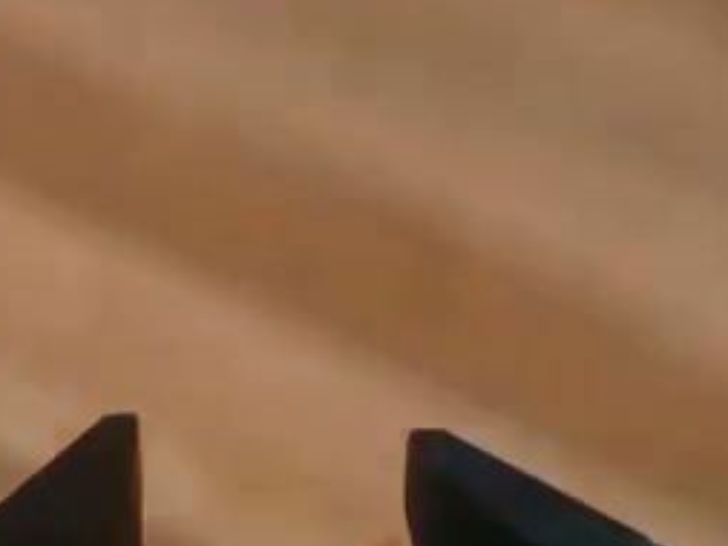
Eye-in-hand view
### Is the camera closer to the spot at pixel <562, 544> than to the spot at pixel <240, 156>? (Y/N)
Y

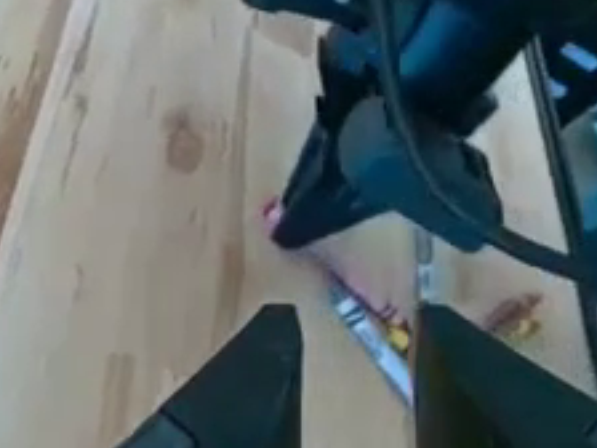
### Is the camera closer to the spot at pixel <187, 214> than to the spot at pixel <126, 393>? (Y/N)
N

